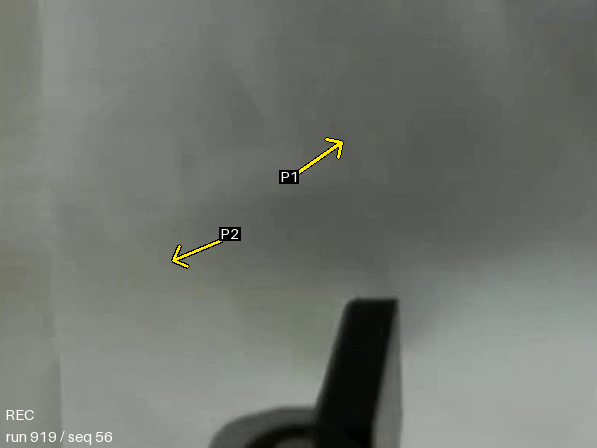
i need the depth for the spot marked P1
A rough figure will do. Roughly 6 in
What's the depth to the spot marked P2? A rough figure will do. Roughly 7 in
